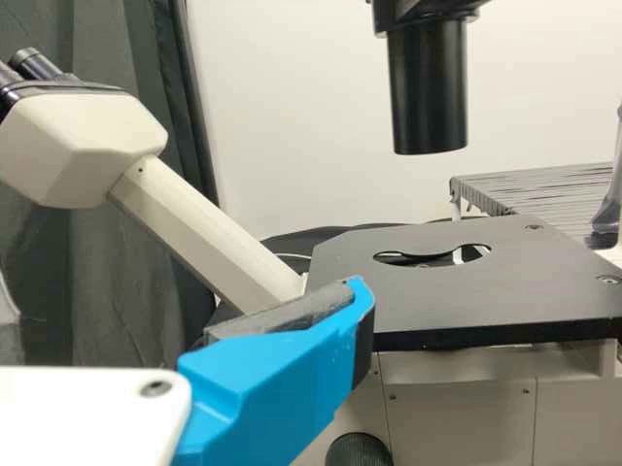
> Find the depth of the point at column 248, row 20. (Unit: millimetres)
The point at column 248, row 20 sits about 895 millimetres away.
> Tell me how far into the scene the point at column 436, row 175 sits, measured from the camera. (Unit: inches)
The depth is 35.9 inches.
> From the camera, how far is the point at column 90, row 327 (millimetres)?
Approximately 807 millimetres.
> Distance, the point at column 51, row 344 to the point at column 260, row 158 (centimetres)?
Best guess: 54.2 centimetres.
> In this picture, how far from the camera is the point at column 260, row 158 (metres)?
0.968 metres from the camera.
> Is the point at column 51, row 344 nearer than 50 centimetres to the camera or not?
No.
